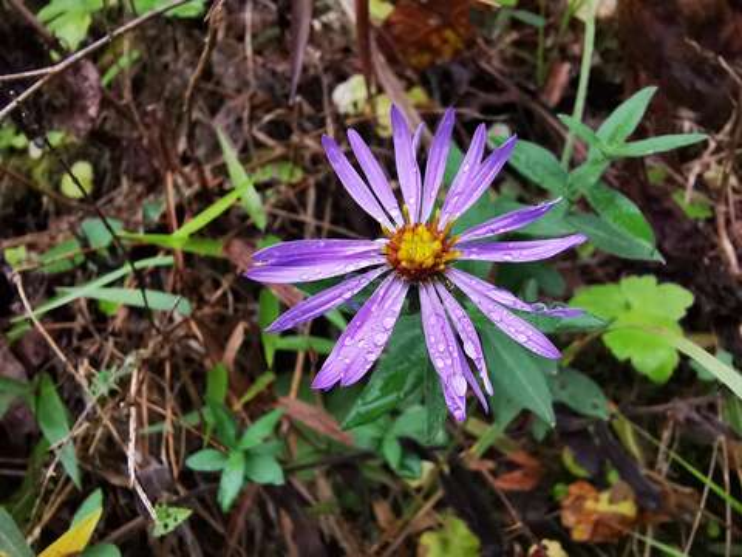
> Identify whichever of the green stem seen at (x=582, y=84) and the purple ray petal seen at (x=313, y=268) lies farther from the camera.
green stem
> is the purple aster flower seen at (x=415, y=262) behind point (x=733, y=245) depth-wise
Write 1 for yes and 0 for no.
0
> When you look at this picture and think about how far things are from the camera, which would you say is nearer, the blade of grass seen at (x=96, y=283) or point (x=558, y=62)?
blade of grass seen at (x=96, y=283)
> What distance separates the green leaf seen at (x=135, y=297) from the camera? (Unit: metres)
0.19
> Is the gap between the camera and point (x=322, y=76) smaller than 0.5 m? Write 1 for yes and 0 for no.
1
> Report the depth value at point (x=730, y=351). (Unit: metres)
0.20
